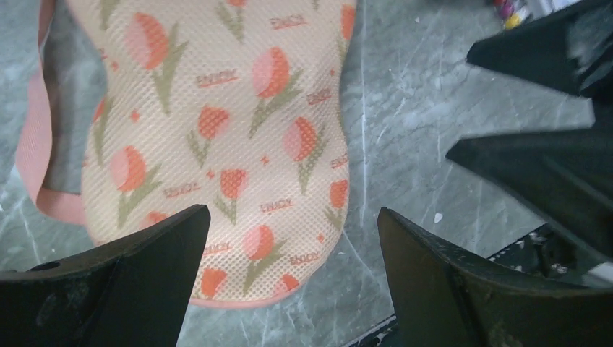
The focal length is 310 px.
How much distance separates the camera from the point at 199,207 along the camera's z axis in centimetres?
13.7

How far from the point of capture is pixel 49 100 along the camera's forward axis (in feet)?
0.687

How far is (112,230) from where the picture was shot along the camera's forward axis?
19.3 cm

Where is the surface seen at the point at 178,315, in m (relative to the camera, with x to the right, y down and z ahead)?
(-0.047, 0.052, 0.116)

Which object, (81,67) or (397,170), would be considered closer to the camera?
(81,67)

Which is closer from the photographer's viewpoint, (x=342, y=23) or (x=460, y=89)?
(x=342, y=23)

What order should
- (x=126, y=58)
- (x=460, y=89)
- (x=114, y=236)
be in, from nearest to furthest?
(x=126, y=58) → (x=114, y=236) → (x=460, y=89)

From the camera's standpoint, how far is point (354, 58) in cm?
25.6

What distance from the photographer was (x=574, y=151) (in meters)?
0.119

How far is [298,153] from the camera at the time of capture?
0.206 metres

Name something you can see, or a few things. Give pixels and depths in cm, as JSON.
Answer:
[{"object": "bag", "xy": [223, 130], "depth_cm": 19.0}]

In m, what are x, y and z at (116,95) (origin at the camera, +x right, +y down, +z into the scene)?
(-0.105, -0.045, 0.172)

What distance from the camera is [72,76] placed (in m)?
0.210

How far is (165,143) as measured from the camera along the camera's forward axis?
0.603 feet

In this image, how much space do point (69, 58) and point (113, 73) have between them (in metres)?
0.071

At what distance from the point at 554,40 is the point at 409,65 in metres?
0.110

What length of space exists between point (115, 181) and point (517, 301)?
0.200 metres

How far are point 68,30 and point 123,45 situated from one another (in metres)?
0.080
